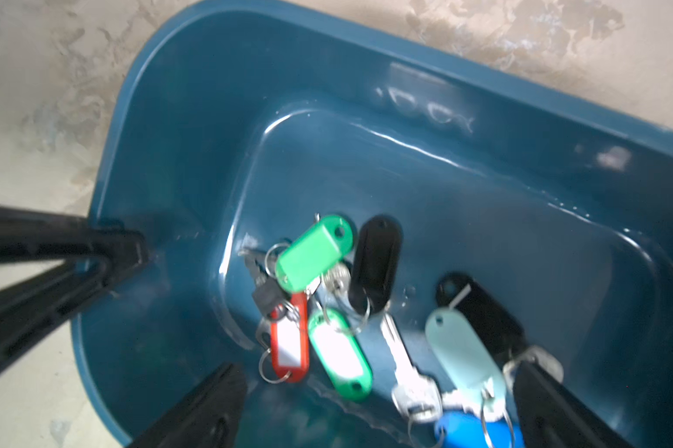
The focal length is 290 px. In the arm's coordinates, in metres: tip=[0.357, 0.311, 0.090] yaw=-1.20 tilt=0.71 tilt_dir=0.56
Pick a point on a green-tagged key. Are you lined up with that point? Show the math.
Green-tagged key: at (320, 247)
Going straight down, the gripper lands at: (398, 343)
Error right in the image ≈ -0.043 m
Error up in the image ≈ 0.048 m
Image right, in the arm's axes = (cos(yaw), sin(yaw)) = (cos(-1.20), sin(-1.20)) = (0.362, -0.932)
Image up, in the arm's axes = (-sin(yaw), cos(yaw)) = (0.932, 0.362)
Move = error right × image right + error up × image up = -0.043 × (0.362, -0.932) + 0.048 × (0.932, 0.362) = (0.029, 0.057) m
Goal = tip + move = (0.357, 0.311) + (0.029, 0.057) = (0.386, 0.368) m
Distance to move = √(0.029² + 0.057²) = 0.064 m
Lined up (within 0.02 m)? 0.064 ≥ 0.02, so no
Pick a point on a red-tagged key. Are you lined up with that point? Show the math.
Red-tagged key: at (288, 336)
Going straight down, the gripper lands at: (398, 343)
Error right in the image ≈ -0.064 m
Error up in the image ≈ 0.001 m
Image right, in the arm's axes = (cos(yaw), sin(yaw)) = (cos(-1.20), sin(-1.20)) = (0.362, -0.932)
Image up, in the arm's axes = (-sin(yaw), cos(yaw)) = (0.932, 0.362)
Move = error right × image right + error up × image up = -0.064 × (0.362, -0.932) + 0.001 × (0.932, 0.362) = (-0.022, 0.060) m
Goal = tip + move = (0.357, 0.311) + (-0.022, 0.060) = (0.335, 0.371) m
Distance to move = √((-0.022)² + 0.060²) = 0.064 m
Lined up (within 0.02 m)? 0.064 ≥ 0.02, so no
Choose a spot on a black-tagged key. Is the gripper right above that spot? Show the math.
Black-tagged key: at (381, 237)
Going straight down, the gripper lands at: (398, 343)
Error right in the image ≈ -0.009 m
Error up in the image ≈ 0.055 m
Image right, in the arm's axes = (cos(yaw), sin(yaw)) = (cos(-1.20), sin(-1.20)) = (0.362, -0.932)
Image up, in the arm's axes = (-sin(yaw), cos(yaw)) = (0.932, 0.362)
Move = error right × image right + error up × image up = -0.009 × (0.362, -0.932) + 0.055 × (0.932, 0.362) = (0.048, 0.028) m
Goal = tip + move = (0.357, 0.311) + (0.048, 0.028) = (0.405, 0.339) m
Distance to move = √(0.048² + 0.028²) = 0.056 m
Lined up (within 0.02 m)? 0.056 ≥ 0.02, so no
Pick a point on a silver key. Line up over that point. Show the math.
Silver key: at (416, 396)
Going straight down, the gripper lands at: (398, 343)
Error right in the image ≈ 0.009 m
Error up in the image ≈ -0.026 m
Image right, in the arm's axes = (cos(yaw), sin(yaw)) = (cos(-1.20), sin(-1.20)) = (0.362, -0.932)
Image up, in the arm's axes = (-sin(yaw), cos(yaw)) = (0.932, 0.362)
Move = error right × image right + error up × image up = 0.009 × (0.362, -0.932) + (-0.026) × (0.932, 0.362) = (-0.021, -0.018) m
Goal = tip + move = (0.357, 0.311) + (-0.021, -0.018) = (0.336, 0.293) m
Distance to move = √((-0.021)² + (-0.018)²) = 0.028 m
Lined up already (within 0.02 m)? 0.028 ≥ 0.02, so no
